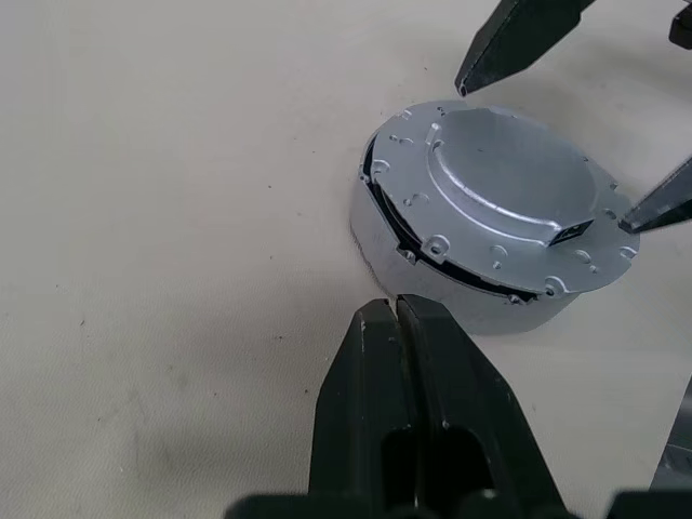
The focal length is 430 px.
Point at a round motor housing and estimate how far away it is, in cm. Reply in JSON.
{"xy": [431, 277], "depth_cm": 12.7}
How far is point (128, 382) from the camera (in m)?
0.120
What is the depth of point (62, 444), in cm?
10.8
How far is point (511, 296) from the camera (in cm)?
12.2
